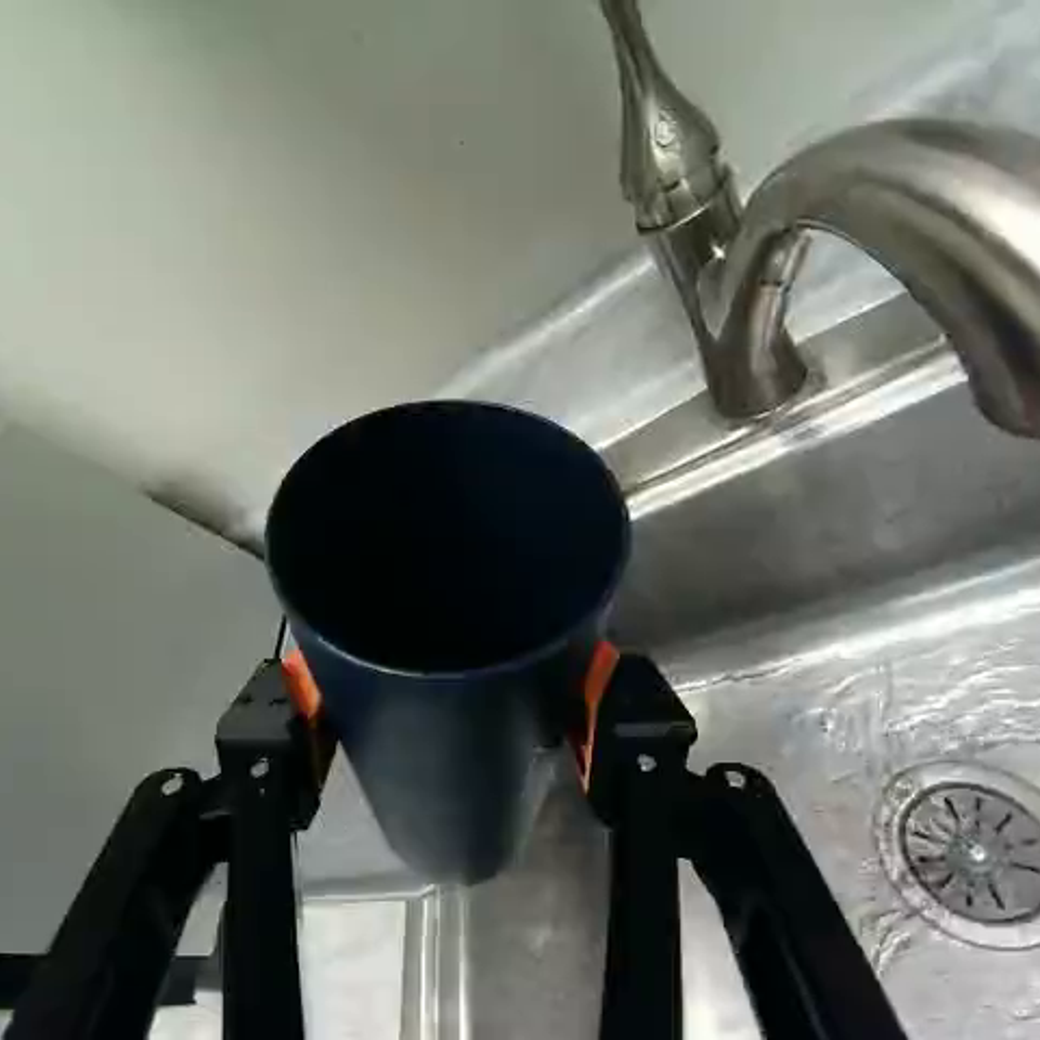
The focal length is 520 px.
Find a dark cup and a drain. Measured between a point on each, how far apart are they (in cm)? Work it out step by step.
Dark cup: pixel (451, 536), depth ≈ 16.0 cm
Drain: pixel (980, 850), depth ≈ 33.5 cm
Offset in the image plane ≈ 41.4 cm
Depth offset = 33.5 - 16.0 = 17.5 cm
Distance = sqrt(offset in the image plane^2 + depth offset^2) = sqrt(41.4^2 + 17.5^2) = 44.9 cm
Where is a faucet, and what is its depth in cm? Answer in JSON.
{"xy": [995, 222], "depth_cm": 11.2}
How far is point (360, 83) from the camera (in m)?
0.30
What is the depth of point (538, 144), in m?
0.33
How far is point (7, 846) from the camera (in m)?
0.31
